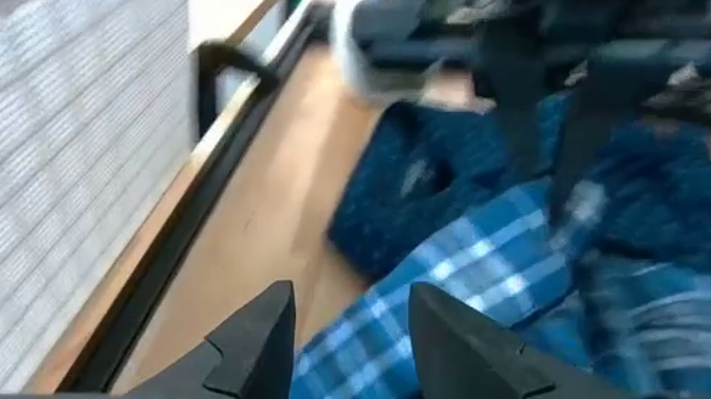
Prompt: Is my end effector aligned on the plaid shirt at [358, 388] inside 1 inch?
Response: No

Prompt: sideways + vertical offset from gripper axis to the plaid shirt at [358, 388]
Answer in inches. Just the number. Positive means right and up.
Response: 0.3, -2.8

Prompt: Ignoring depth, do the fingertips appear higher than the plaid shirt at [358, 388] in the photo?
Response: Yes

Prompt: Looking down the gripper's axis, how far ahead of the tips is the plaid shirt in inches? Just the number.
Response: 2.3

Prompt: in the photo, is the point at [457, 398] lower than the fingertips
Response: Yes

